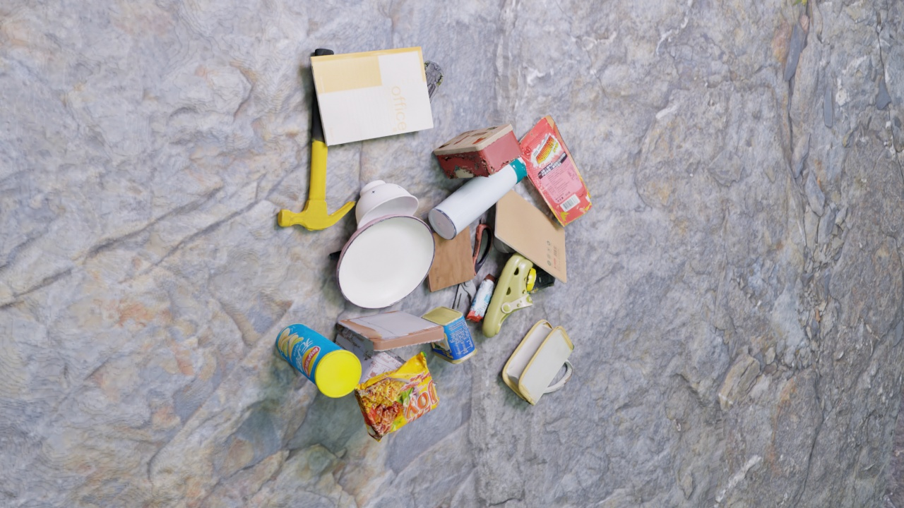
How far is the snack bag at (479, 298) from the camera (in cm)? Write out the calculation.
Opposite edges: (491, 275), (472, 322)
True size across the line of sight ≈ 10.1 cm
Size in the image = √((491 - 472)² + (322 - 275)²) = 51 px
Focal length ≈ 650 px
Distance from the camera = focal length × true size / size in the image = 650 × 10.1 / 51 = 128.7 cm
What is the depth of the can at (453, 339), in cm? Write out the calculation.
Opposite edges: (439, 306), (458, 363)
True size across the line of sight ≈ 11.3 cm
Size in the image = √((458 - 439)² + (363 - 306)²) = 60 px
Distance from the camera = focal length × true size / size in the image = 650 × 11.3 / 60 = 122.4 cm
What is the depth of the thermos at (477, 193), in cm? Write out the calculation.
Opposite edges: (434, 230), (523, 160)
True size across the line of sight ≈ 21.6 cm
Size in the image = √((523 - 434)² + (230 - 160)²) = 113 px
Distance from the camera = focal length × true size / size in the image = 650 × 21.6 / 113 = 124.2 cm
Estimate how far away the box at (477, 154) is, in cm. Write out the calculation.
Opposite edges: (441, 168), (516, 138)
True size across the line of sight ≈ 14.6 cm
Size in the image = √((516 - 441)² + (168 - 138)²) = 81 px
Distance from the camera = focal length × true size / size in the image = 650 × 14.6 / 81 = 117.2 cm
